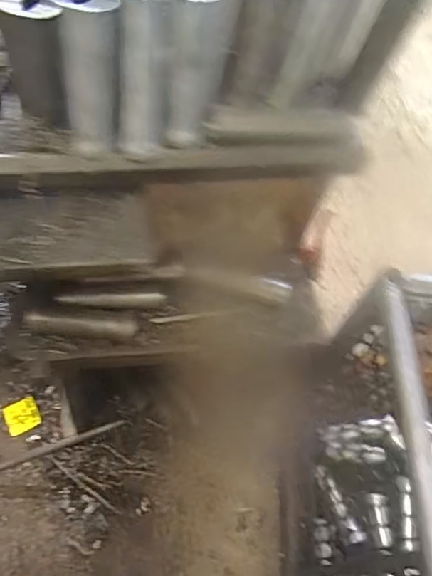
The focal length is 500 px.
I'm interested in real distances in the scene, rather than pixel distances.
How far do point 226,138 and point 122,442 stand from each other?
2.743 ft

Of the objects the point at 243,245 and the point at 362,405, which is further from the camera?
the point at 362,405

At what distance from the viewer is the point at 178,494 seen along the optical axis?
3.966 ft

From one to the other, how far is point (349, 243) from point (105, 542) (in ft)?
3.80

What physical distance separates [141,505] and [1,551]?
0.33 meters

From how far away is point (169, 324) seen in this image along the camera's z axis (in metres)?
0.84

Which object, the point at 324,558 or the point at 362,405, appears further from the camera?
the point at 362,405

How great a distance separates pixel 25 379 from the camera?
1276mm

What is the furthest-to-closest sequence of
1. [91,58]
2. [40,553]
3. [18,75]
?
1. [40,553]
2. [18,75]
3. [91,58]

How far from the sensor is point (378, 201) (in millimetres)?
1859

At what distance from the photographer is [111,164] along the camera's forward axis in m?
0.60

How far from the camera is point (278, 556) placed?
1187 millimetres

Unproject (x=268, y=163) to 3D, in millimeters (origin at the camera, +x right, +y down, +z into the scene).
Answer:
(66, -168, 664)

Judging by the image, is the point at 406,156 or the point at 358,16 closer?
the point at 358,16

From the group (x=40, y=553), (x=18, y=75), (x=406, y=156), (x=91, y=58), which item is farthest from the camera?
(x=406, y=156)

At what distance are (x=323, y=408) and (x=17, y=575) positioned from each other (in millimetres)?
786

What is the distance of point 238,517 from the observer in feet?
3.98

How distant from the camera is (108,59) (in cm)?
48.7

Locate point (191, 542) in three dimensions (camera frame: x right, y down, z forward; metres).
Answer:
(-0.065, 0.585, 1.179)

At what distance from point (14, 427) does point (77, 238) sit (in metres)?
0.80

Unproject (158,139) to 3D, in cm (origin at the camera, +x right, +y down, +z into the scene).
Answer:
(-7.4, -18.5, 59.9)

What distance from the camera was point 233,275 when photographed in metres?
0.86

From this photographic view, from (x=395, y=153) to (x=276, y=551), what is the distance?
1435 millimetres
